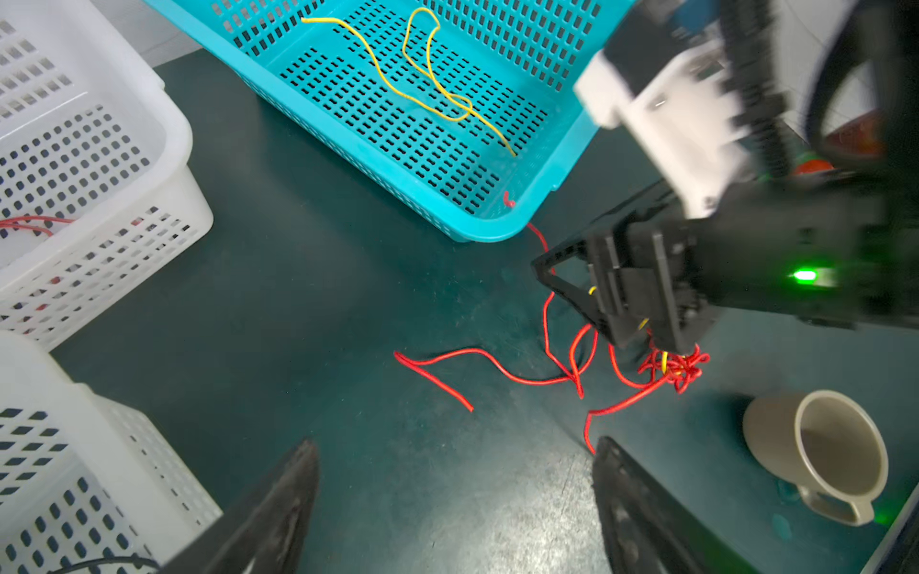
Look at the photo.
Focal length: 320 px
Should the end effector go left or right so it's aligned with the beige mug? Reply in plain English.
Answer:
right
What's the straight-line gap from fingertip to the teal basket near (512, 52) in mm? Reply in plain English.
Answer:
Looks like 386 mm.
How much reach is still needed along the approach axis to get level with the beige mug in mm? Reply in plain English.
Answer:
Something like 111 mm.
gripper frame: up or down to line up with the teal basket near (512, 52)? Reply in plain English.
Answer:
You'd move up.
